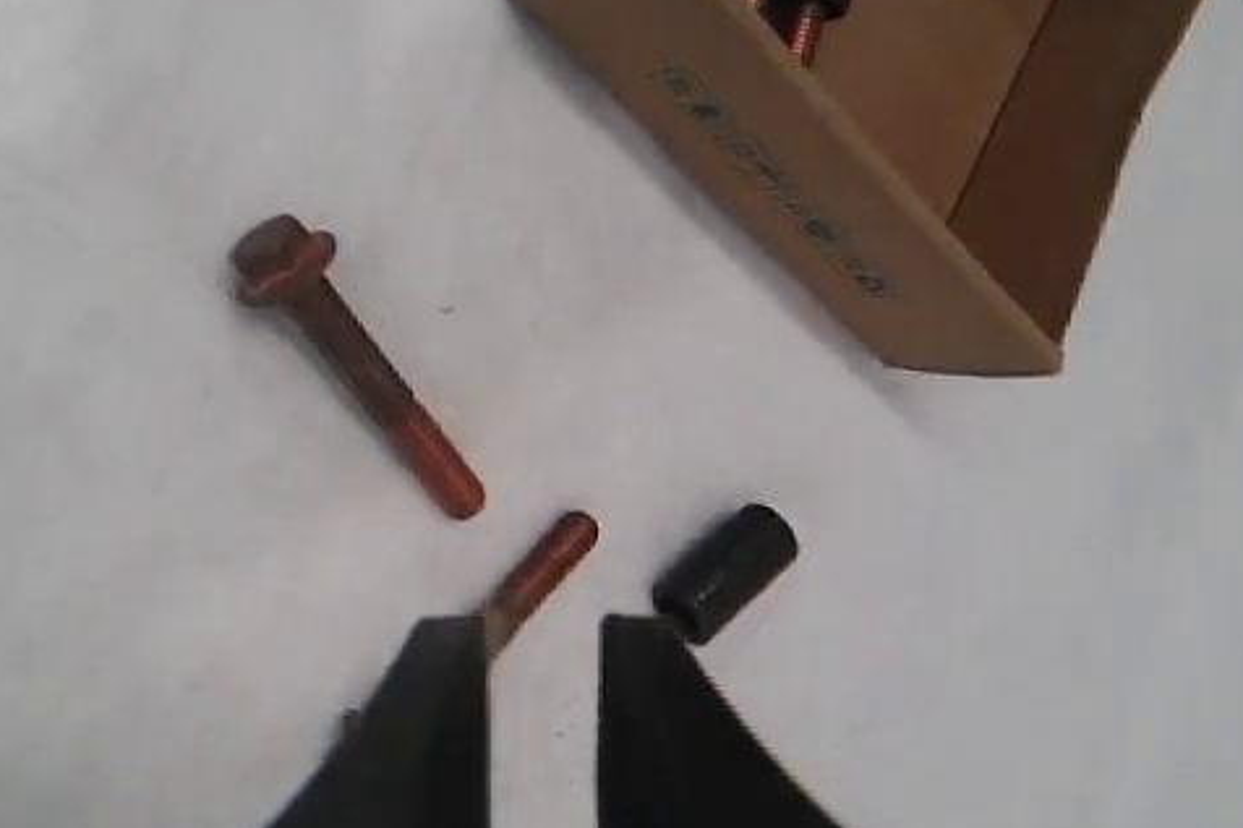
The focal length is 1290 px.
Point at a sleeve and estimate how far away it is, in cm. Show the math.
Pixel: (722, 570)
Opposite edges: (693, 541), (750, 599)
Span in the image = sqrt((750 - 693)^2 + (599 - 541)^2) = 81 px
Physical span ≈ 1.8 cm
Distance from the camera = focal length * physical span / span in the image = 1290 * 1.8 / 81 = 28.7 cm
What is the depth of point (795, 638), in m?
0.314
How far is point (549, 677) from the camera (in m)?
0.272
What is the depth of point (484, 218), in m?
0.258
